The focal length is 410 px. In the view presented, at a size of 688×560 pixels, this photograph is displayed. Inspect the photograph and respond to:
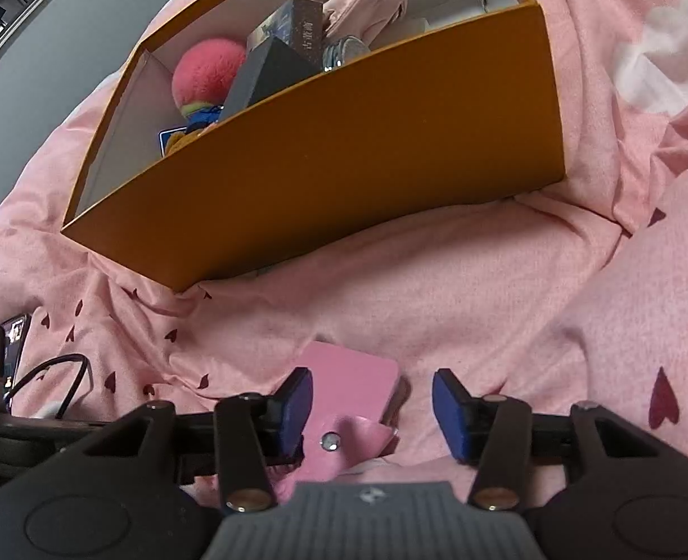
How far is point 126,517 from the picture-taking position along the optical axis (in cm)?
4.6

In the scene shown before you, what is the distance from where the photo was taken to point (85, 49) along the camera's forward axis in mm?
1239

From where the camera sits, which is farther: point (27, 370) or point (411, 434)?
point (27, 370)

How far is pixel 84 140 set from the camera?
0.418 metres

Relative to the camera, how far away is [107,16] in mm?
1285

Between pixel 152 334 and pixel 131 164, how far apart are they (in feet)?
0.450

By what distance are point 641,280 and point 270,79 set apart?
18.7 centimetres

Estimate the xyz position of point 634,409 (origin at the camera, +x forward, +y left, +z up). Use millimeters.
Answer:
(85, -73, -33)

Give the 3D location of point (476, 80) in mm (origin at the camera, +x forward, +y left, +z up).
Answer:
(149, -52, 80)

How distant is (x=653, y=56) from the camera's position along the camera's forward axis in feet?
0.589

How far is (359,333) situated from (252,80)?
0.467ft

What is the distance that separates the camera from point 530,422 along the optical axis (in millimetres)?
84

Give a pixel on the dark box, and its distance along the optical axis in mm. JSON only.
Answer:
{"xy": [300, 34], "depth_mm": 235}

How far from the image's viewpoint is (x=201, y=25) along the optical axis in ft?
1.027

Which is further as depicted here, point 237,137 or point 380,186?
point 380,186

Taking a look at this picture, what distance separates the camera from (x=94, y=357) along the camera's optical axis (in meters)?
0.252

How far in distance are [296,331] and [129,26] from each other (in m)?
1.814

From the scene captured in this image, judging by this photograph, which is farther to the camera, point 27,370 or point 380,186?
point 27,370
